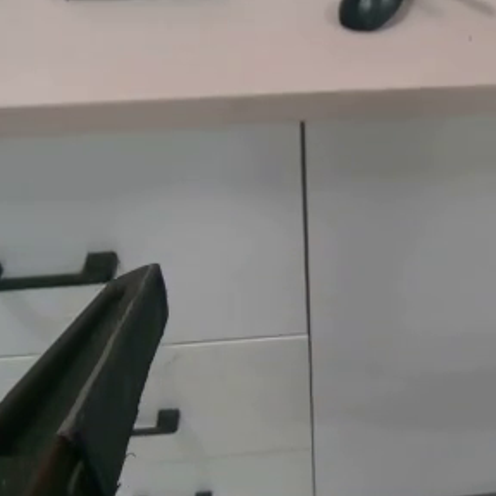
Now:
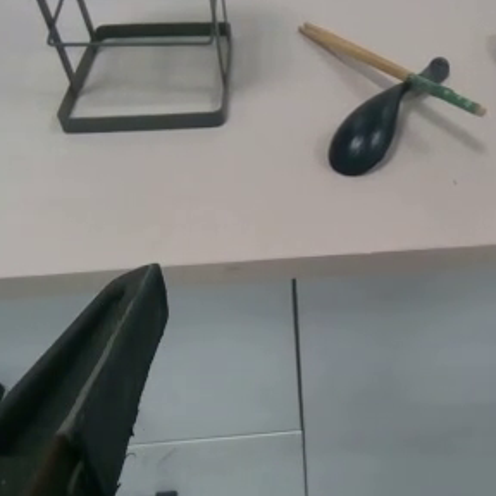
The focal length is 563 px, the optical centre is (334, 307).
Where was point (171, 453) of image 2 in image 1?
[174, 359]
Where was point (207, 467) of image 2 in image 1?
[211, 379]
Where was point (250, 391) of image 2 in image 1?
[256, 279]
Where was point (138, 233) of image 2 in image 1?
[140, 74]
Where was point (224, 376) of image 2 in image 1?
[229, 257]
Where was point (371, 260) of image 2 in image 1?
[382, 98]
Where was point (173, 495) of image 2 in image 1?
[175, 414]
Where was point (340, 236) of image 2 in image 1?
[349, 76]
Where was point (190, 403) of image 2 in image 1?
[193, 293]
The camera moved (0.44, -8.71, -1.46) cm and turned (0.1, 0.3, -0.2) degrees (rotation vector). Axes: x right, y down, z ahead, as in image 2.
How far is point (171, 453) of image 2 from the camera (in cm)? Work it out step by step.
Same point in image 1: (174, 359)
Lens distortion: small
Corrected for the turn = (174, 359) rotated by (-0.1, -0.3, 0.2) degrees = (171, 360)
Shift in y = 360 − 453 = -93 px
Pixels from centre = 360 − 307 = 53 px
Depth = (focal length × move down − pixels from centre × move ahead) ÷ shift = (563 × (-8.71) − 53 × (-1.46)) ÷ (-93) = (-4903.73 − (-77.38)) ÷ (-93) = -4826.35 ÷ (-93) = 51.9 cm
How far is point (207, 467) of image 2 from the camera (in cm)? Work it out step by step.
Same point in image 1: (211, 379)
Lens distortion: small
Corrected for the turn = (211, 379) rotated by (-0.1, -0.3, 0.2) degrees = (208, 380)
Shift in y = 380 − 467 = -87 px
Pixels from centre = 380 − 307 = 73 px
Depth = (focal length × move down − pixels from centre × move ahead) ÷ shift = (563 × (-8.71) − 73 × (-1.46)) ÷ (-87) = (-4903.73 − (-106.58)) ÷ (-87) = -4797.15 ÷ (-87) = 55.1 cm
